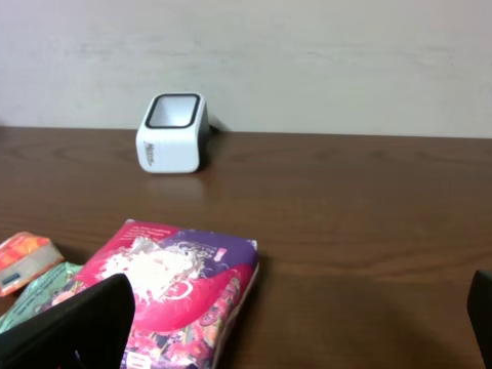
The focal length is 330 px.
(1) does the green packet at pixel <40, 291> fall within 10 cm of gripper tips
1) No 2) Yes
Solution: 1
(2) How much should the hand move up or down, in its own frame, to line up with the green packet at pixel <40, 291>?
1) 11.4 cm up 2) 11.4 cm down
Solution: 2
